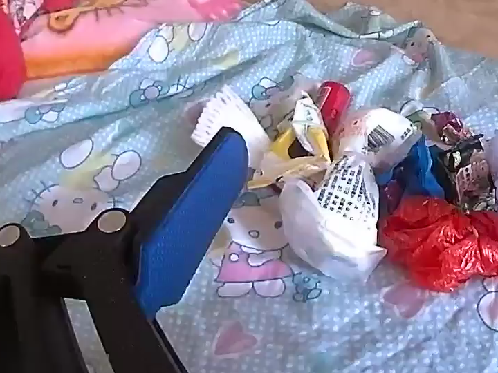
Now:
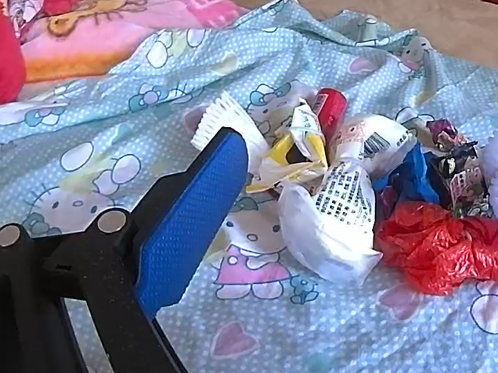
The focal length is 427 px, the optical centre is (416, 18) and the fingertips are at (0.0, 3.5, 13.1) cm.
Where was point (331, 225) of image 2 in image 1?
[333, 221]
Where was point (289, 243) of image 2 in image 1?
[291, 240]
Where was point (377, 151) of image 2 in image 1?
[381, 145]
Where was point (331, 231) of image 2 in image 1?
[334, 227]
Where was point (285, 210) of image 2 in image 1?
[287, 206]
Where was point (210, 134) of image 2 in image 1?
[211, 130]
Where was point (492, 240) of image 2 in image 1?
out of view
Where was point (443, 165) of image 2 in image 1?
[448, 159]
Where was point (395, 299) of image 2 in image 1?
[400, 296]
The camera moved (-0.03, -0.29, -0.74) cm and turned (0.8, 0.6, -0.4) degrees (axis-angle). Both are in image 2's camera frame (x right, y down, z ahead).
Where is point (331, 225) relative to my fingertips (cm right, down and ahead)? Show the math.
Same point in image 1: (333, 221)
Lens distortion: too large to triangulate
Estimated depth: about 25.1 cm
Right of the camera: about -5.6 cm
Down from the camera: about 13.6 cm
From the fingertips = (right, down, depth) - fingertips = (-5.6, 13.6, 25.1) - (0.0, 3.5, 13.1) = (-5.6, 10.1, 12.0) cm
Between the fingers? no
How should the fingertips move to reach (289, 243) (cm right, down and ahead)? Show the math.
Same point in image 1: (291, 240)
Lens distortion: too large to triangulate
Estimated depth: about 25.8 cm
Right of the camera: about -8.8 cm
Down from the camera: about 15.7 cm
From the fingertips = (right, down, depth) - fingertips = (-8.8, 15.7, 25.8) - (0.0, 3.5, 13.1) = (-8.8, 12.2, 12.7) cm
Between the fingers? no
